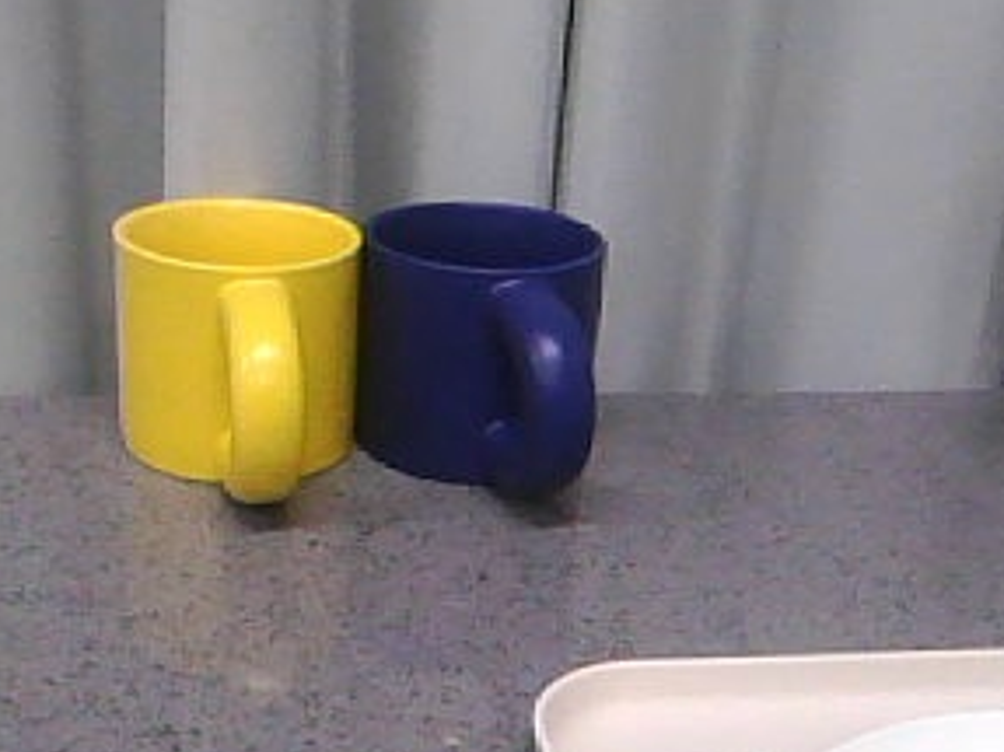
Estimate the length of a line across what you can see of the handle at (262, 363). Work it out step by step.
Real span ≈ 7.4 cm
Endpoints: (261, 280), (265, 501)
Span in the image = sqrt((265 - 261)^2 + (501 - 280)^2) = 221 px
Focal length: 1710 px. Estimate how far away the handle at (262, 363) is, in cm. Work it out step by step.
Distance = focal length * real span / span in the image = 1710 * 7.4 / 221 = 57.3 cm
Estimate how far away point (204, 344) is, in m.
0.592
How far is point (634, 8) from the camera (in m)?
0.635
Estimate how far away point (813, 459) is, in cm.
66.5
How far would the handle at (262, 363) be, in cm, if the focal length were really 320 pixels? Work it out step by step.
Distance = focal length * real span / span in the image = 320 * 7.4 / 221 = 10.7 cm
